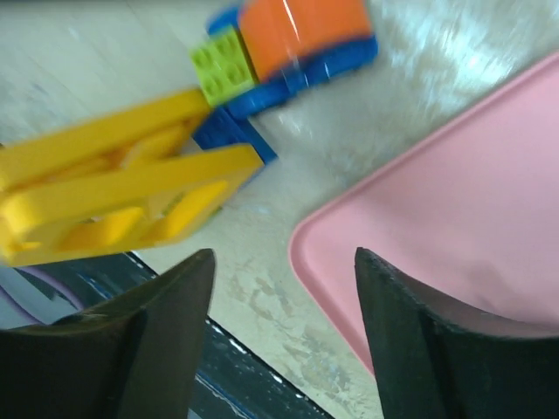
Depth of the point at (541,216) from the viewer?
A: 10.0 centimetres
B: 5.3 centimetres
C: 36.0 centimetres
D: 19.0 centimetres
D: 19.0 centimetres

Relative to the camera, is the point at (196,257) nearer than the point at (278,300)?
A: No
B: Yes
B: Yes

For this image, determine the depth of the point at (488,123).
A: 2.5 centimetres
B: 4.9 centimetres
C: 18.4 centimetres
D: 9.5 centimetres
C: 18.4 centimetres

